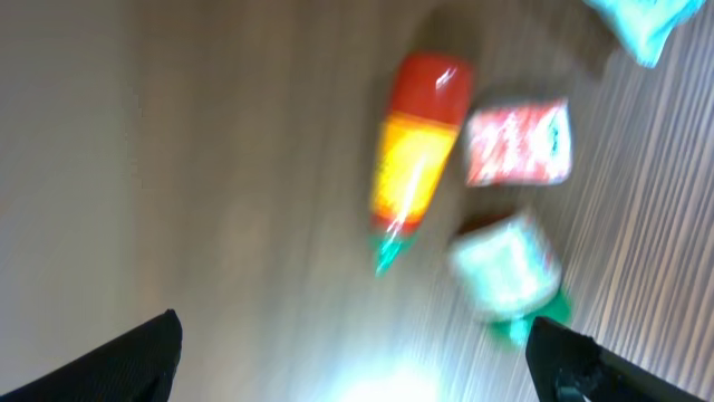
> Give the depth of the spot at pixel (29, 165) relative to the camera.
47 centimeters
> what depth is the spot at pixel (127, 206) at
43 centimeters
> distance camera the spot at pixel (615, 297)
29 centimeters
